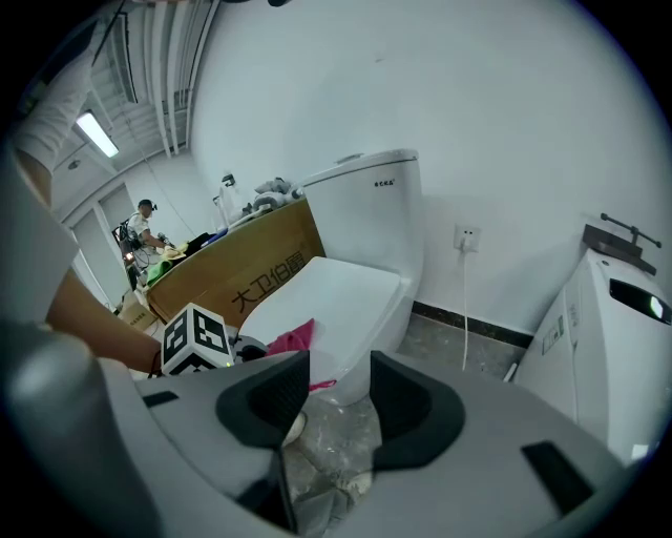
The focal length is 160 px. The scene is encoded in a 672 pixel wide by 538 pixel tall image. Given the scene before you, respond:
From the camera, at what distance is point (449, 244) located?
1.649 feet

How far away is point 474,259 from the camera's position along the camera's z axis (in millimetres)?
462

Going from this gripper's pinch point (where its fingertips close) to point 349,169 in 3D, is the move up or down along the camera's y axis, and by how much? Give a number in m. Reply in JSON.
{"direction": "up", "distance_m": 0.314}

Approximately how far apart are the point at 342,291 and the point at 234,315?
44.1 centimetres

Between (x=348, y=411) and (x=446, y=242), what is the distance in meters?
0.764

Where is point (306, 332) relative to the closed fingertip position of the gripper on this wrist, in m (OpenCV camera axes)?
(-0.064, 0.084, 0.229)

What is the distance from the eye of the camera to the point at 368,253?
19.59 inches

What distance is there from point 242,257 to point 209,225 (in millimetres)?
3355

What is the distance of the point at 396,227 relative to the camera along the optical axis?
1.252 feet

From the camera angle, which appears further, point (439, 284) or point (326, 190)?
point (439, 284)

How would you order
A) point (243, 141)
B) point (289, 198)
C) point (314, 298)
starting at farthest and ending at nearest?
point (243, 141) > point (289, 198) > point (314, 298)

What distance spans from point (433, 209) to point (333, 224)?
0.353 m

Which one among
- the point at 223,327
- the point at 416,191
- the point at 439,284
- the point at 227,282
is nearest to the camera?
the point at 223,327

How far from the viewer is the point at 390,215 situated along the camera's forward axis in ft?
1.227

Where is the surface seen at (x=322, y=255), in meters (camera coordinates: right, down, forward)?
(-0.077, -0.076, 0.800)

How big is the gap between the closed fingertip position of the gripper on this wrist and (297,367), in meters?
0.026

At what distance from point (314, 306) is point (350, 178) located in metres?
0.359

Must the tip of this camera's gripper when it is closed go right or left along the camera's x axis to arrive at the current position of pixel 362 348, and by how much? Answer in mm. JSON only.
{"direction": "right", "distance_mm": 58}

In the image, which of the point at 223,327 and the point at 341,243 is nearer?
the point at 223,327

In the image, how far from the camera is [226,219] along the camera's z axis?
3.975 feet

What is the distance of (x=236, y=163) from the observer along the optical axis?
46.52 inches

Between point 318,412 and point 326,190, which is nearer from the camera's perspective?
point 326,190

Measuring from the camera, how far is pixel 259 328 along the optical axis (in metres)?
0.423

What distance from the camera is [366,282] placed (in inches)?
16.82

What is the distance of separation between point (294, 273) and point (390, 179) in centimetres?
54.4

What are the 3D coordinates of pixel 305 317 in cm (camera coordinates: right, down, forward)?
(-8.7, 12.5, 40.5)

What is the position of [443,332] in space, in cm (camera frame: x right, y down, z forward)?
(51.8, 30.3, 66.3)
